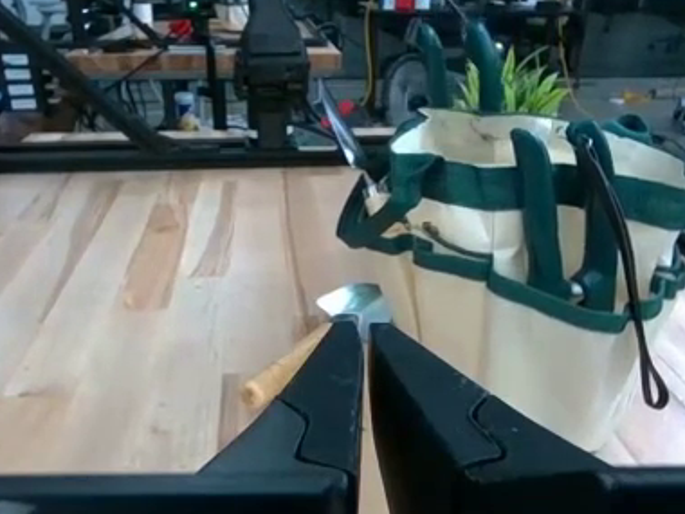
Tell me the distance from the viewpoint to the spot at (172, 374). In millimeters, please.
363
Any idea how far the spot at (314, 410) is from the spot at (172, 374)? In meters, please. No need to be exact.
0.31
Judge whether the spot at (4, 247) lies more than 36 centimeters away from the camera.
Yep
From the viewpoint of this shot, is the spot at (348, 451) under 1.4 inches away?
Nope
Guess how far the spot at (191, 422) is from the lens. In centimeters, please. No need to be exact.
33
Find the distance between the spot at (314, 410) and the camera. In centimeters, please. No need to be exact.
7
